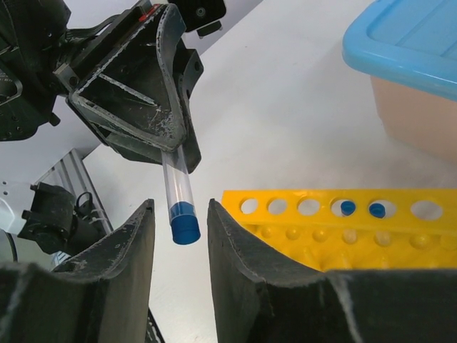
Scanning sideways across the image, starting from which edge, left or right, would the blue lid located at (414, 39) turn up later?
left
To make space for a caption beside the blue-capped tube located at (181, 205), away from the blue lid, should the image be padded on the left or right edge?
left
